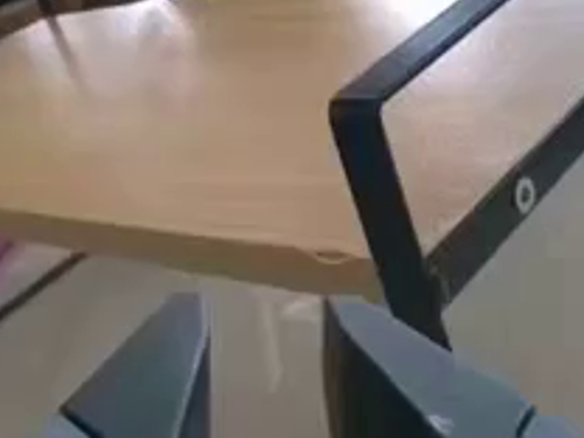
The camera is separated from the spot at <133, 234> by 23.0 cm.
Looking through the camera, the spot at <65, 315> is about 52.8 cm away.
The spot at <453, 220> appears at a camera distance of 18.1 cm.
